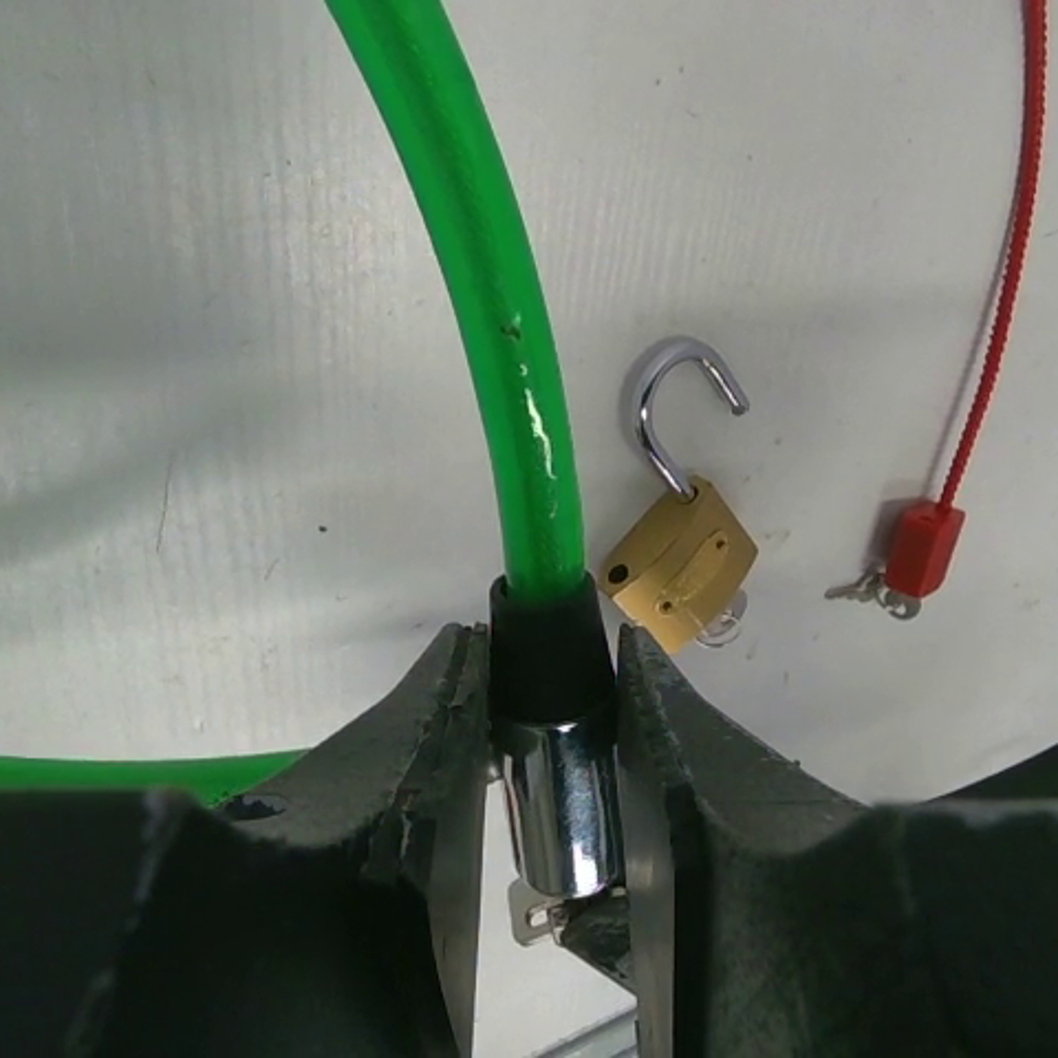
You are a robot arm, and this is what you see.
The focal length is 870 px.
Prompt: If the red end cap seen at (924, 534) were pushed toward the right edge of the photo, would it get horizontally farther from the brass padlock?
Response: yes

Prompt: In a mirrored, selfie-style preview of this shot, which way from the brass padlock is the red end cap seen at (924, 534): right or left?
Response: left

